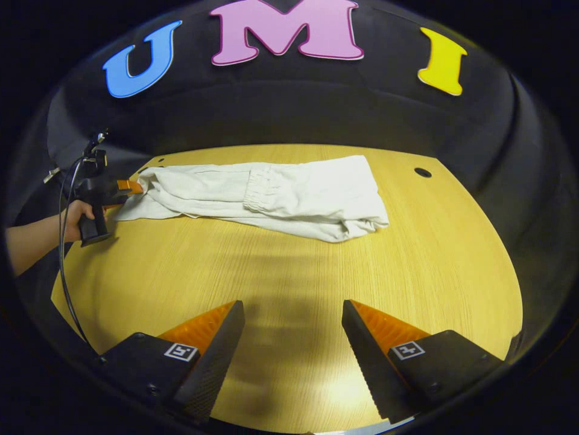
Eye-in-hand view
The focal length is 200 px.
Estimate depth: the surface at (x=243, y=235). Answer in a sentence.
The range from the camera to the surface at (x=243, y=235) is 33.0 centimetres.

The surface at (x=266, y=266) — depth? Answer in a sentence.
In camera coordinates, the surface at (x=266, y=266) has a depth of 28.0 centimetres.

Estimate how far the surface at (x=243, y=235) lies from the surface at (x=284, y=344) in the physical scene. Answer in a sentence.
A string stretched from the surface at (x=284, y=344) to the surface at (x=243, y=235) would measure 21.3 centimetres.

